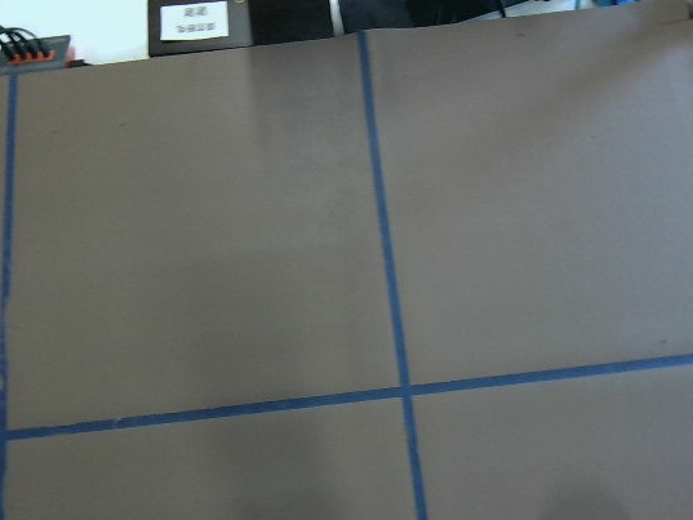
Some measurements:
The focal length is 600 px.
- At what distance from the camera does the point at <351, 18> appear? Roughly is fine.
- about 75 centimeters
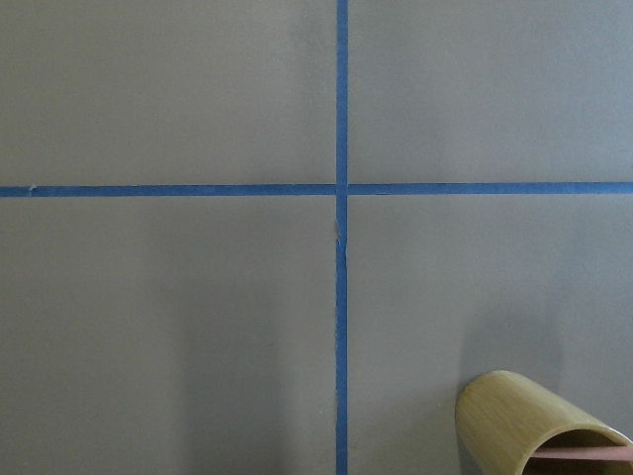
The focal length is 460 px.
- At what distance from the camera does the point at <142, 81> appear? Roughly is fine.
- about 42 centimeters
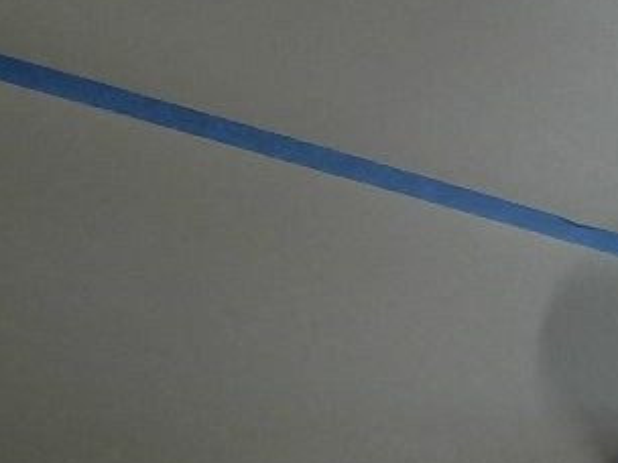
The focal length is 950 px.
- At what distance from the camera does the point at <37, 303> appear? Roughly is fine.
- about 38 centimeters
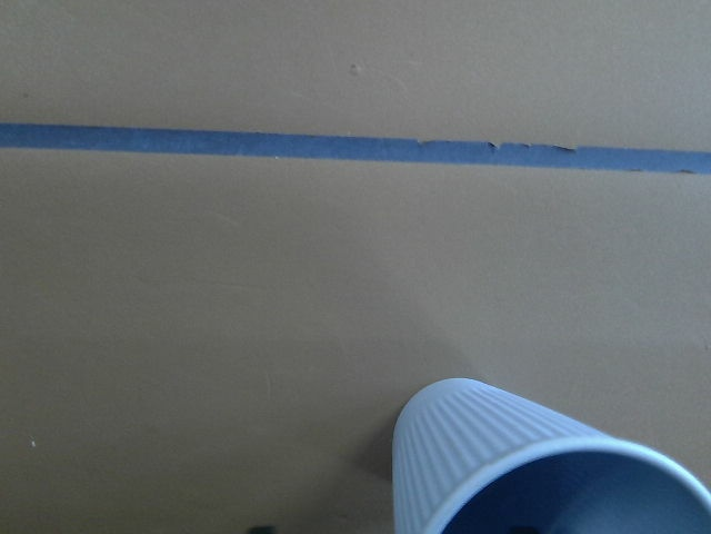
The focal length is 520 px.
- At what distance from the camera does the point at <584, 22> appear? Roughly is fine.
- about 22 centimeters
